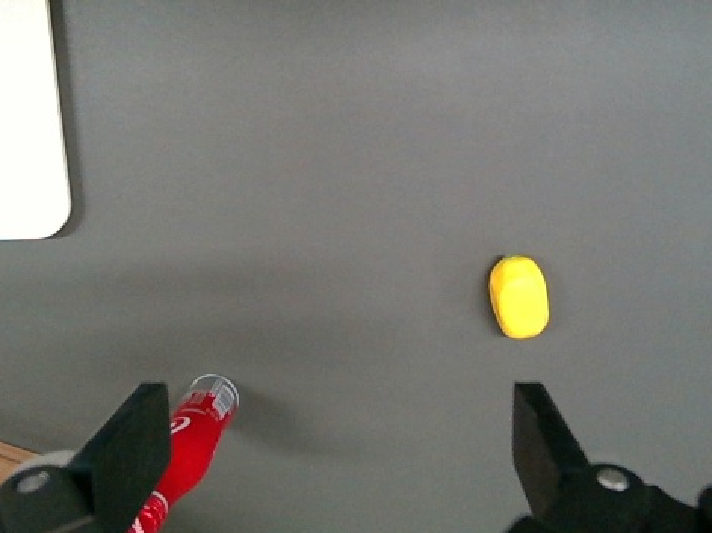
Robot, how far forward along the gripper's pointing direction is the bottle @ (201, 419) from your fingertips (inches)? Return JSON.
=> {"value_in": 13.7}
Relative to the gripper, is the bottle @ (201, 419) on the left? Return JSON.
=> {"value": true}
